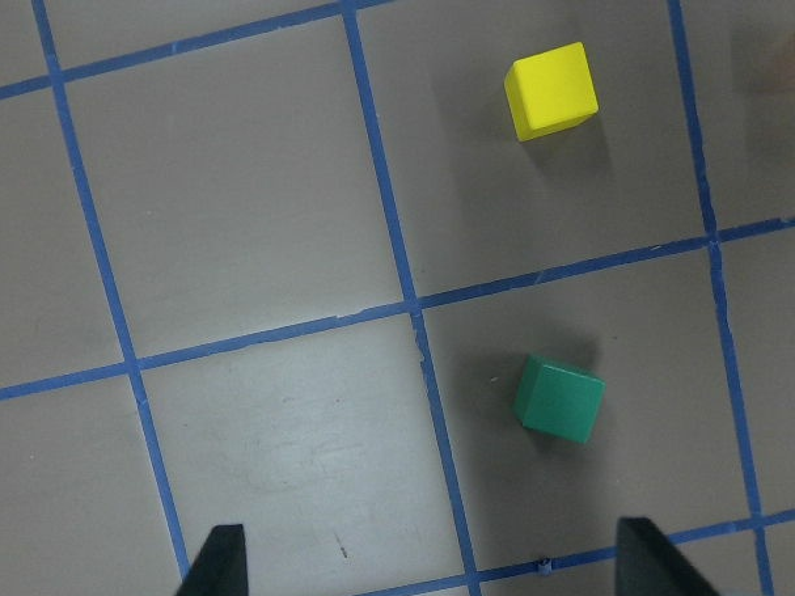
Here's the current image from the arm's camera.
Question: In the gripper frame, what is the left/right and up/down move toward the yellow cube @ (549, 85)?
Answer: 0.106 m right; 0.190 m up

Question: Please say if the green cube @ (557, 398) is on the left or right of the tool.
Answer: right

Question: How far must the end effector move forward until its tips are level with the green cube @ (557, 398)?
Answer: 0.290 m

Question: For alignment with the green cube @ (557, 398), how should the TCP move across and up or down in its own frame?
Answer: 0.120 m right; 0.035 m down

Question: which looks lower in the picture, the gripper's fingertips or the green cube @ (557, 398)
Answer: the gripper's fingertips

